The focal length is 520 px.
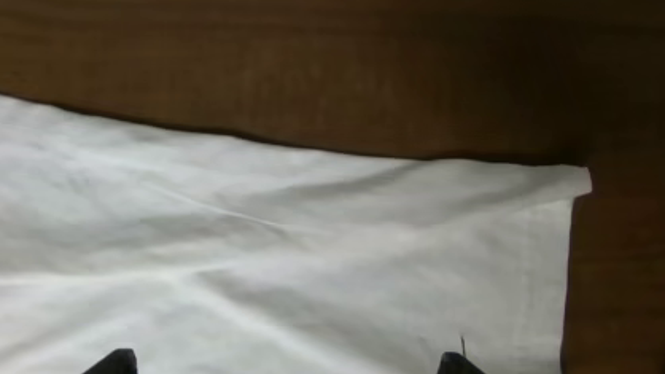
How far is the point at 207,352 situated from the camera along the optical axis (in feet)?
0.836

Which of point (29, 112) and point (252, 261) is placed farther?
point (29, 112)

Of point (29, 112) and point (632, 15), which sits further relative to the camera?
point (29, 112)

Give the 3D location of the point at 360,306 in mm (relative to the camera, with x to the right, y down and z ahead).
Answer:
(13, 58, 249)

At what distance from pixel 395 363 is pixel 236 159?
127 millimetres

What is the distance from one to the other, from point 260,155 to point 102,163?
0.289 feet

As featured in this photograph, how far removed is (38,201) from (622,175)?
0.966 ft

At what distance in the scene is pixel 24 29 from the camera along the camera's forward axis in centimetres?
28.3

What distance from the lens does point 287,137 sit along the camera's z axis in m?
0.261

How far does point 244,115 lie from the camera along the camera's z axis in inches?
10.42

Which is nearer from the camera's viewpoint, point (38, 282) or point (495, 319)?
point (495, 319)

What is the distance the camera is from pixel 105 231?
0.267 meters

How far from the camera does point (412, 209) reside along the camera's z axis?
0.251 metres

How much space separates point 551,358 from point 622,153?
0.321 feet

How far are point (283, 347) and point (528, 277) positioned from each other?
0.120m

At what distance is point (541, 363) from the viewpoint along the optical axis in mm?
239

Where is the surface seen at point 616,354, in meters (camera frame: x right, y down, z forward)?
(0.125, 0.074, 0.236)

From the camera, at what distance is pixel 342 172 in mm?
256

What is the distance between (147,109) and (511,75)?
18.5cm

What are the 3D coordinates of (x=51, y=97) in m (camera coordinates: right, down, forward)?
(-0.158, -0.050, 0.278)

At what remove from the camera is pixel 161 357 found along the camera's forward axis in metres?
0.257
